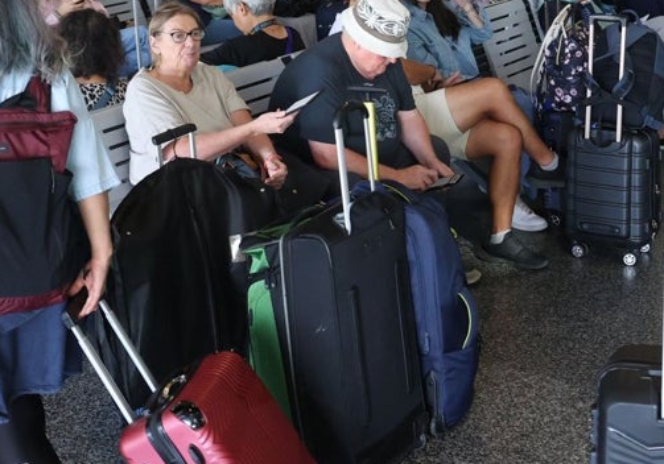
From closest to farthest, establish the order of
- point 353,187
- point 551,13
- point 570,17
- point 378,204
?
point 378,204 < point 353,187 < point 570,17 < point 551,13

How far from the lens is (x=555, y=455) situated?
3776 mm

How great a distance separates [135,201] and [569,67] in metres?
2.71

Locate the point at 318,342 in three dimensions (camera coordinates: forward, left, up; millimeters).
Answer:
(3429, 35, -311)

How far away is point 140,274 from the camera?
3564 mm

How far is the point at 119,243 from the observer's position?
3.48 meters

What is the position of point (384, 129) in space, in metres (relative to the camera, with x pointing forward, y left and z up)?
(4.73, -0.21, 0.41)

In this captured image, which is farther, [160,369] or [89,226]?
[160,369]

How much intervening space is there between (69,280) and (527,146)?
322cm

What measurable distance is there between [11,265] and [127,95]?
176 cm

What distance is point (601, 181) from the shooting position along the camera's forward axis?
5315mm

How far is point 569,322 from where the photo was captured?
478 centimetres

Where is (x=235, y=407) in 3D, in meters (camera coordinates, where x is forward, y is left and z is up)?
(2.99, 0.23, -0.43)

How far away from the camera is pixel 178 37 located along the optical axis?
174 inches

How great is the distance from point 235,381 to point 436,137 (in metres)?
2.74

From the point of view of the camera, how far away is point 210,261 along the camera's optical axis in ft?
12.5

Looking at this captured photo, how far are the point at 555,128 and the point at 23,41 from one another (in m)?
3.60

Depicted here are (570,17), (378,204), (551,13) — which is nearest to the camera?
(378,204)

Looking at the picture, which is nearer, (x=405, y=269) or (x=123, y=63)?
(x=405, y=269)

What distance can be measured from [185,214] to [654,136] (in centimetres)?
253

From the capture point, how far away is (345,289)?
11.1ft

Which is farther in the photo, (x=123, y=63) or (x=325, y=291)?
(x=123, y=63)

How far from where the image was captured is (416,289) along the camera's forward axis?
368 centimetres
